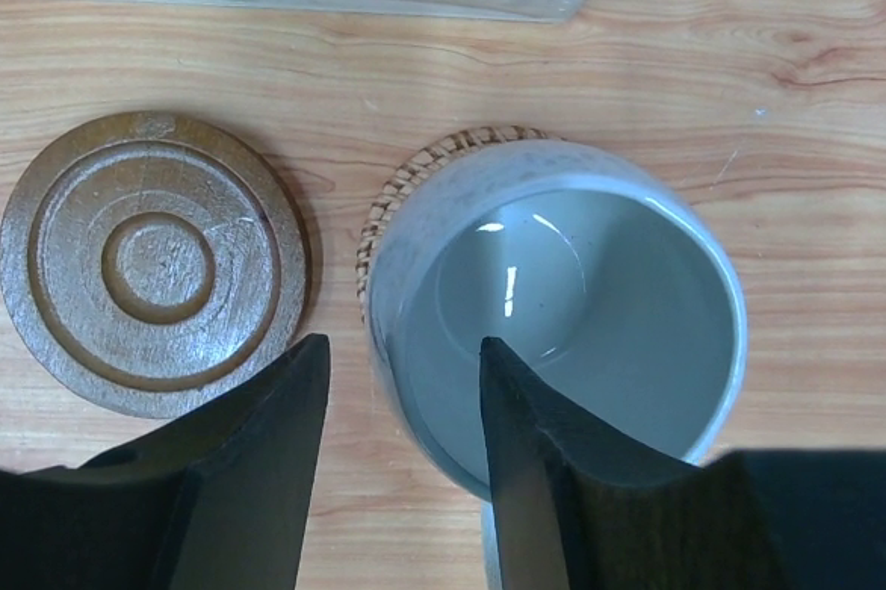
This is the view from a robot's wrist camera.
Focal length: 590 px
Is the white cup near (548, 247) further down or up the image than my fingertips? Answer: up
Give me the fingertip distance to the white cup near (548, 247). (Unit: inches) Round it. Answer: 3 inches
